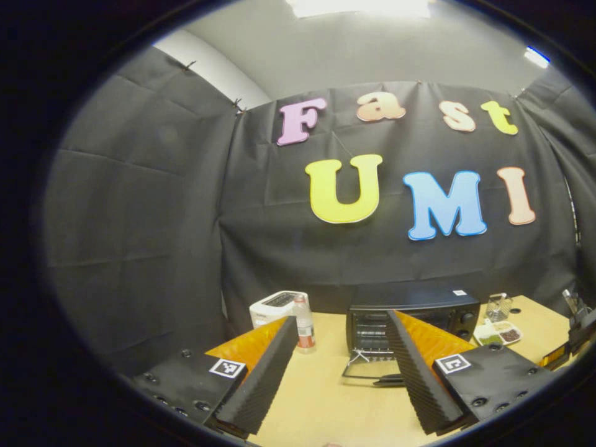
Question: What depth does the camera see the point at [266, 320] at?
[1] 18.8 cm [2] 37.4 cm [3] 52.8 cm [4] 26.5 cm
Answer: 3

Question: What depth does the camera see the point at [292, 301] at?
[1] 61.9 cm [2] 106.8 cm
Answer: 1

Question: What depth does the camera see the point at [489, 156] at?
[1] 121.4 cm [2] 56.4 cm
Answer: 2

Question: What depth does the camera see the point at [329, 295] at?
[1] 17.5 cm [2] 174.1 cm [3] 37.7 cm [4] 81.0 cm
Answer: 4

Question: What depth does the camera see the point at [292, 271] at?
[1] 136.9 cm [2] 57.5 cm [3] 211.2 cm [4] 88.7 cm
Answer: 4

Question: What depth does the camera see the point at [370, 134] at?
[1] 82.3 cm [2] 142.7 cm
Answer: 1

